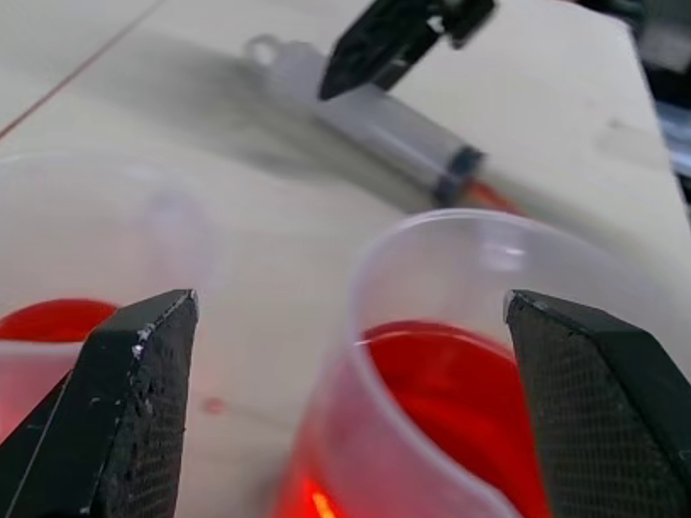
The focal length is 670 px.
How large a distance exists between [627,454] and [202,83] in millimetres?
370

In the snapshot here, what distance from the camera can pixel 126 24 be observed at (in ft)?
1.408

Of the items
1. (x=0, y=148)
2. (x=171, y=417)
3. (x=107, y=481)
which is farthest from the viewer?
(x=0, y=148)

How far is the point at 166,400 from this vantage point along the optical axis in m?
0.080

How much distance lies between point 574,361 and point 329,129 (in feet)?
1.076

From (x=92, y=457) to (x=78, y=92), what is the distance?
0.344 metres

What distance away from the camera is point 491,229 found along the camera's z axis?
187 mm

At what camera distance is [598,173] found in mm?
461

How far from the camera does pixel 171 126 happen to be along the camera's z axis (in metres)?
0.360

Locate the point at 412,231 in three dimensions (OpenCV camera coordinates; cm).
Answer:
(1.7, -0.7, 17.6)

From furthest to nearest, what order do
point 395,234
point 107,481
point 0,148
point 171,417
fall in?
1. point 0,148
2. point 395,234
3. point 171,417
4. point 107,481

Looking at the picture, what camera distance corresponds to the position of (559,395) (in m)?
0.086

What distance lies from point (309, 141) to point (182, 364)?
301 mm

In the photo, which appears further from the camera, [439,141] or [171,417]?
[439,141]

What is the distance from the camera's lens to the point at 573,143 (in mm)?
485

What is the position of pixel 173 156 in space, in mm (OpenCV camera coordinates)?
(-89, -53, 340)

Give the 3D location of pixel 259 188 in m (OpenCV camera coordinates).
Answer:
(-0.044, -0.036, 0.340)

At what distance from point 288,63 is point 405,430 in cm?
30.1

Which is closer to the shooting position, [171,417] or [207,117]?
[171,417]

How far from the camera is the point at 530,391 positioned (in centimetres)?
9.8

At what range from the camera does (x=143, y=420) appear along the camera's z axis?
0.230 feet

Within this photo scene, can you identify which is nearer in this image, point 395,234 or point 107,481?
point 107,481

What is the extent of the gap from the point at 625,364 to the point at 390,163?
30.6 centimetres
